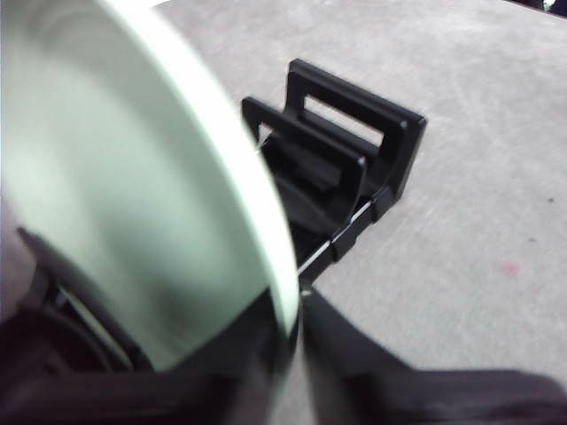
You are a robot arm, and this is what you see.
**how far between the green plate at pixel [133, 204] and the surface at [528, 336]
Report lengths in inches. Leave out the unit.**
10

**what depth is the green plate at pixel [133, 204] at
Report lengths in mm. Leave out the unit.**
159

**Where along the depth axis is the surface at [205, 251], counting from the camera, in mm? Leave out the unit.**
147

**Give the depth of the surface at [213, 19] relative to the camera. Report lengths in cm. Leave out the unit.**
53

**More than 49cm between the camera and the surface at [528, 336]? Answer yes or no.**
no

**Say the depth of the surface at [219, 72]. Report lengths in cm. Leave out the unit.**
45

